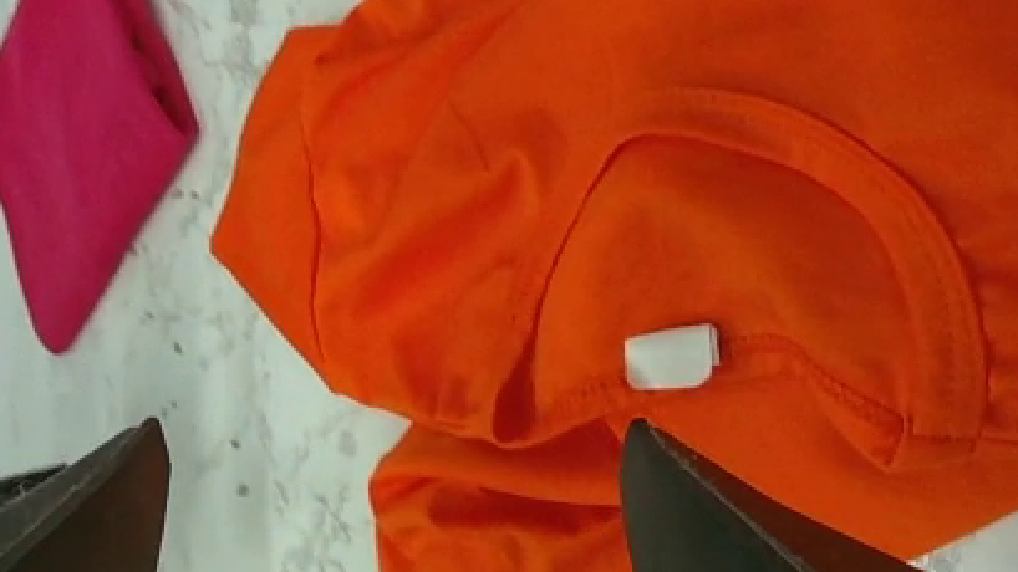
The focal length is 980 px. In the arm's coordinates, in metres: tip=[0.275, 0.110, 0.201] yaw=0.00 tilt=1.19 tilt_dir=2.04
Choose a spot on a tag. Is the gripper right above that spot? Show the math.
Tag: at (665, 361)
Where the gripper would land: (825, 437)
Gap right in the picture ≈ -0.045 m
Gap up in the picture ≈ 0.022 m
Picture right, in the arm's axes = (cos(yaw), sin(yaw)) = (cos(0.00), sin(0.00)) = (1.000, 0.000)
Picture up, in the arm's axes = (-sin(yaw), cos(yaw)) = (0.000, 1.000)
Move = gap right × picture right + gap up × picture up = -0.045 × (1.000, 0.000) + 0.022 × (0.000, 1.000) = (-0.045, 0.022) m
Target = tip + move = (0.275, 0.110) + (-0.045, 0.022) = (0.230, 0.132) m
Length of the move = √((-0.045)² + 0.022²) = 0.050 m
Lined up (within 0.02 m)? 0.050 ≥ 0.02, so no
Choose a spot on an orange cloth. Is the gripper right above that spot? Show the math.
Orange cloth: at (747, 41)
Where the gripper would land: (825, 437)
Gap right in the picture ≈ -0.009 m
Gap up in the picture ≈ 0.105 m
Picture right, in the arm's axes = (cos(yaw), sin(yaw)) = (cos(0.00), sin(0.00)) = (1.000, 0.000)
Picture up, in the arm's axes = (-sin(yaw), cos(yaw)) = (0.000, 1.000)
Move = gap right × picture right + gap up × picture up = -0.009 × (1.000, 0.000) + 0.105 × (0.000, 1.000) = (-0.009, 0.105) m
Target = tip + move = (0.275, 0.110) + (-0.009, 0.105) = (0.266, 0.215) m
Length of the move = √((-0.009)² + 0.105²) = 0.105 m
Lined up (within 0.02 m)? 0.105 ≥ 0.02, so no
